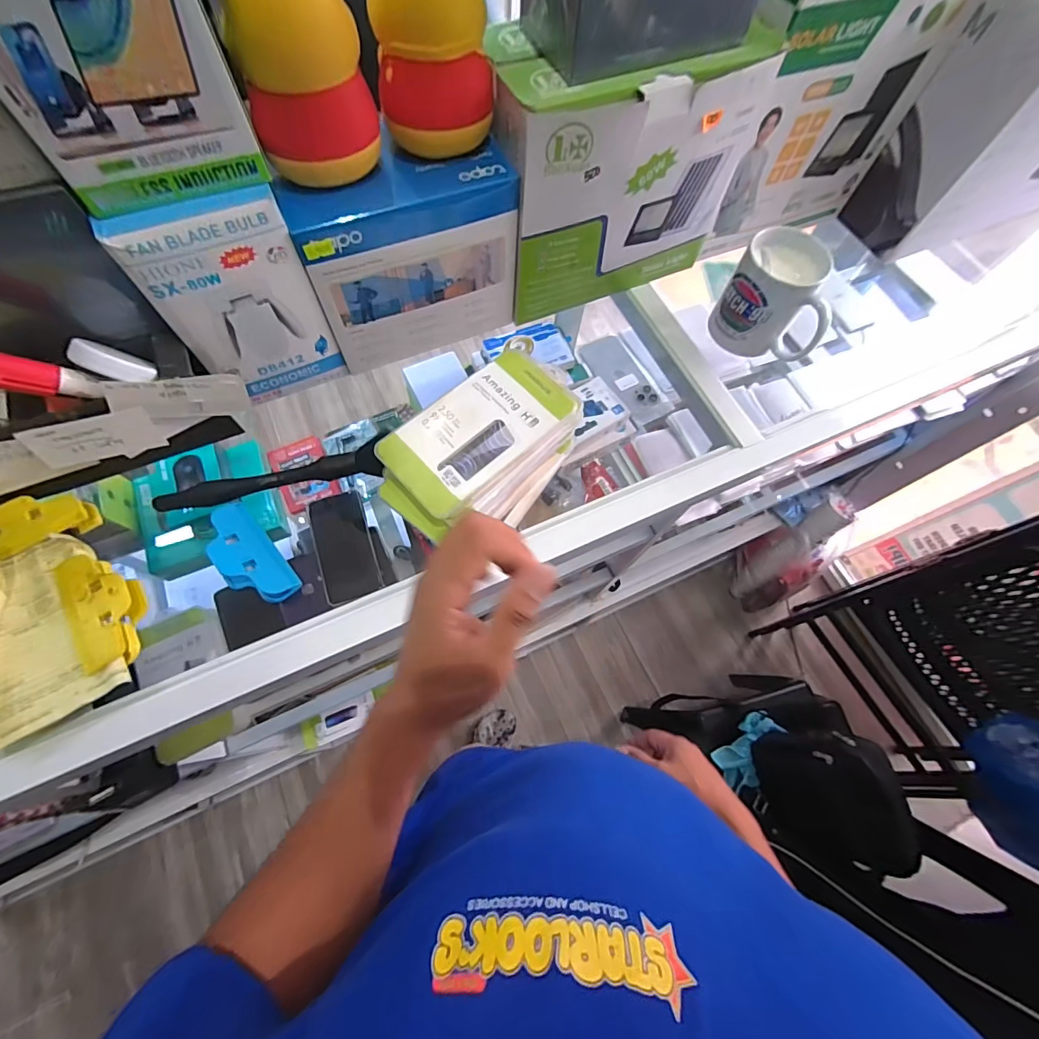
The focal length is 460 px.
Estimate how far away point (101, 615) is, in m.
0.359
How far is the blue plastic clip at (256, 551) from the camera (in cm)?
39.3
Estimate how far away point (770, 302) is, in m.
0.441
